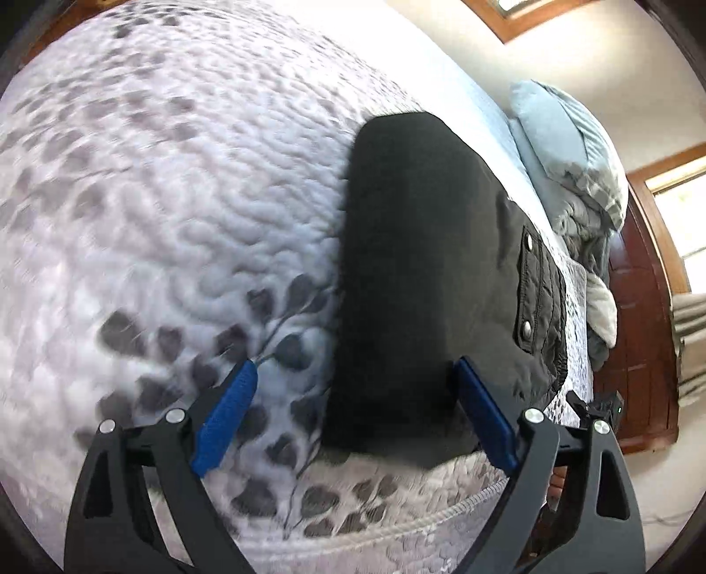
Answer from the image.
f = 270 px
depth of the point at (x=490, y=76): 43.6 inches
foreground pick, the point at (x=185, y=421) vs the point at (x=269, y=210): the point at (x=185, y=421)
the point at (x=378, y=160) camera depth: 6.8 inches
